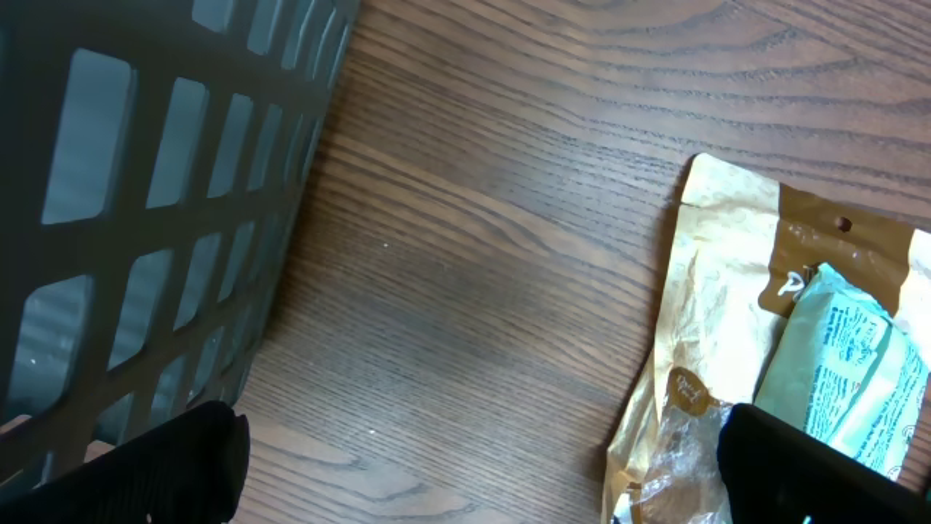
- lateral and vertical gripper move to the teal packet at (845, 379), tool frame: Right by 0.157 m; down by 0.056 m
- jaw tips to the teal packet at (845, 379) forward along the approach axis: 0.082 m
